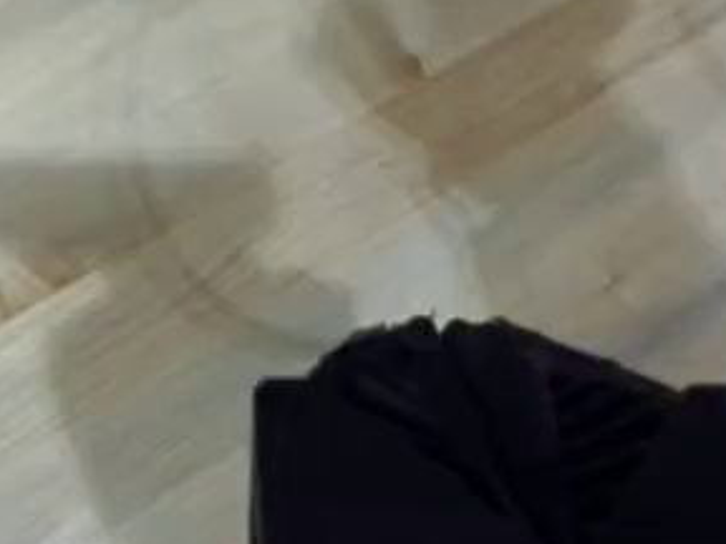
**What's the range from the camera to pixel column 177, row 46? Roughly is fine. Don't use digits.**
three hundred sixty-two millimetres

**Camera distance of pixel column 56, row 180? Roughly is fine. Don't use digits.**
three hundred forty-six millimetres

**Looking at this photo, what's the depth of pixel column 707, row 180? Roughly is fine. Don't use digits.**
four hundred forty-five millimetres

